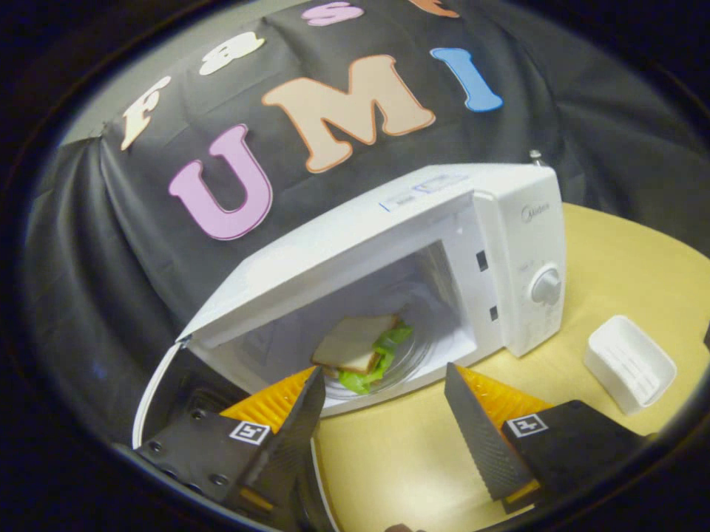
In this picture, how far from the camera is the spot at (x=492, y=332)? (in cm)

Approximately 24.3 cm.

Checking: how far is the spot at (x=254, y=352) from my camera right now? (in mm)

The camera is 304 mm from the spot at (x=254, y=352).

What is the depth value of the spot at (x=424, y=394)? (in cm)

The depth is 27.8 cm.

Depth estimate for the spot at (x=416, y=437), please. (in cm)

The camera is 22.1 cm from the spot at (x=416, y=437).

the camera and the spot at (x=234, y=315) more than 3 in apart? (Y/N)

Y

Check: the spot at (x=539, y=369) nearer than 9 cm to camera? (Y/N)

N

